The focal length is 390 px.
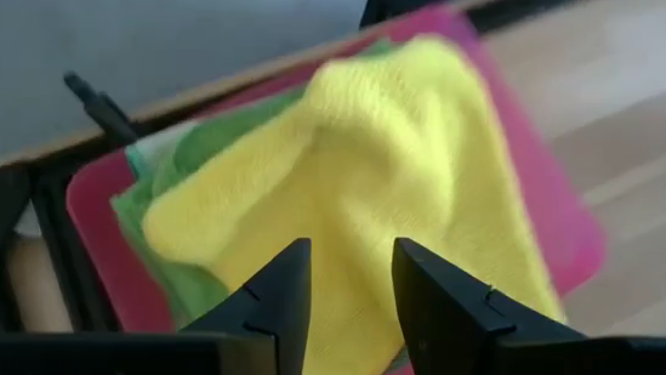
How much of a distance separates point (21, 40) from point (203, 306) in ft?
4.389

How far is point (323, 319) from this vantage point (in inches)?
8.12

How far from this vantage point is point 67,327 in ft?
0.788

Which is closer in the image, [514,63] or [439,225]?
[439,225]

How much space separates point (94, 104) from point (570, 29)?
37.9 cm

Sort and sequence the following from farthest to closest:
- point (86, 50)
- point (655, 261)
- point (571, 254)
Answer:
point (86, 50), point (655, 261), point (571, 254)

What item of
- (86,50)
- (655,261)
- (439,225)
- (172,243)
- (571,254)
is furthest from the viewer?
(86,50)

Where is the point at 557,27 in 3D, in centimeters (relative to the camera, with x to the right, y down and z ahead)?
(19.1, -13.6, 34.3)

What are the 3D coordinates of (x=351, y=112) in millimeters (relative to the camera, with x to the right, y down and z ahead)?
(7, -32, 169)

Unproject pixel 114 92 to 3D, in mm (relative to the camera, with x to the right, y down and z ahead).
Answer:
(-638, -276, 1115)

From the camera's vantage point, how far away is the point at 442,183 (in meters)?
0.204

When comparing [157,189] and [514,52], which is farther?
[514,52]

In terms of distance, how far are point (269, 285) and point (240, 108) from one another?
6.30 inches

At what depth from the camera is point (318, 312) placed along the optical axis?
0.206 meters

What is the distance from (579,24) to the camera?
0.346 meters

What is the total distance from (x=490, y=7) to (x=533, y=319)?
32.2cm

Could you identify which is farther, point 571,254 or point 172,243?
point 571,254

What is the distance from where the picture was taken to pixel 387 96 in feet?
0.591

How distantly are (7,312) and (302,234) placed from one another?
19.6 centimetres

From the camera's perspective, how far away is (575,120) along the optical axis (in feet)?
1.073

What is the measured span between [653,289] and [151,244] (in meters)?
0.357

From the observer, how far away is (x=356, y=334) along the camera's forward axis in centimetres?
20.6

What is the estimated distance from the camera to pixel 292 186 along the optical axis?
196mm
